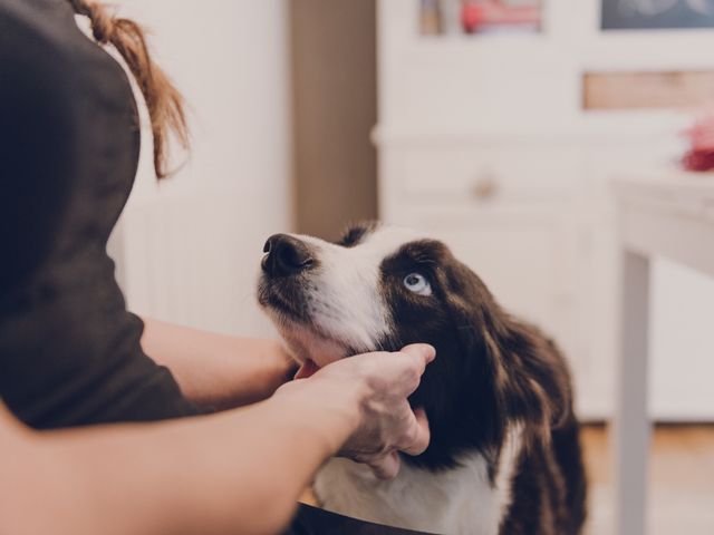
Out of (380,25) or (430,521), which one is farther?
(380,25)

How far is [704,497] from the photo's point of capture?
135cm

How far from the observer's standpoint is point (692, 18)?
181 centimetres

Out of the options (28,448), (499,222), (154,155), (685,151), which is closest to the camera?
(28,448)

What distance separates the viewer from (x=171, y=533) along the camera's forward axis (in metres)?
0.28

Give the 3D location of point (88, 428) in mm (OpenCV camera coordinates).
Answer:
(-113, 68, 320)

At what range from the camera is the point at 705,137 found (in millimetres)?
878

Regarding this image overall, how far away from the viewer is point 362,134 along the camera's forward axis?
2213mm

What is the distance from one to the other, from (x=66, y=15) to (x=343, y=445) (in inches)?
11.1

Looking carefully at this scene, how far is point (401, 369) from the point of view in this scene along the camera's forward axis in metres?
0.43

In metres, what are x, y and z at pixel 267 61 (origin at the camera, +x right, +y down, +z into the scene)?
(-0.12, -0.27, 1.00)

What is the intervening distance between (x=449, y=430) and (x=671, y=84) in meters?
1.58

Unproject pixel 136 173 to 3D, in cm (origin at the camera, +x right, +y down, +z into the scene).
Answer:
(-13, -6, 47)

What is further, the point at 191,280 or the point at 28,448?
the point at 191,280

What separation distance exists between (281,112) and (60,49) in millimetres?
963

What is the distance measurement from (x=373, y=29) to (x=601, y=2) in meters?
0.65

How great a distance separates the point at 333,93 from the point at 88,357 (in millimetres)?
1925

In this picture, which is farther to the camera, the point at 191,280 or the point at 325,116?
the point at 325,116

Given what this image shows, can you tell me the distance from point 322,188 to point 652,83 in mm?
877

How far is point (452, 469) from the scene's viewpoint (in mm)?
590

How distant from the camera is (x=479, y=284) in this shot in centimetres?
59

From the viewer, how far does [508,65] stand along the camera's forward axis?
186cm

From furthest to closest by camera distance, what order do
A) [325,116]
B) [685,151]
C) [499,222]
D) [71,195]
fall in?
[325,116]
[499,222]
[685,151]
[71,195]
